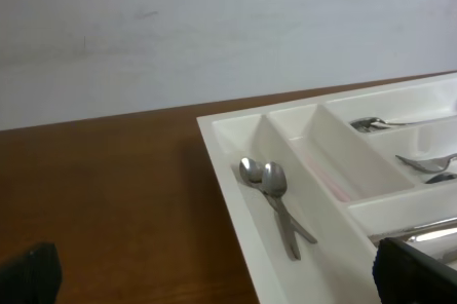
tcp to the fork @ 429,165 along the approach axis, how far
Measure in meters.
about 0.268 meters
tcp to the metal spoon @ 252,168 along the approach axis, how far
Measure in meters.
about 0.273 meters
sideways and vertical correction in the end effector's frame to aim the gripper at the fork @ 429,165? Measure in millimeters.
right 249 millimeters, down 128 millimeters
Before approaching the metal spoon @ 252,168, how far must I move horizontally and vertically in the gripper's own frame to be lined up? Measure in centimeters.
right 3.9 centimeters, down 13.5 centimeters
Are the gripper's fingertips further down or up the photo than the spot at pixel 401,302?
up
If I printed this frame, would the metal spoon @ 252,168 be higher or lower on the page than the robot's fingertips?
higher
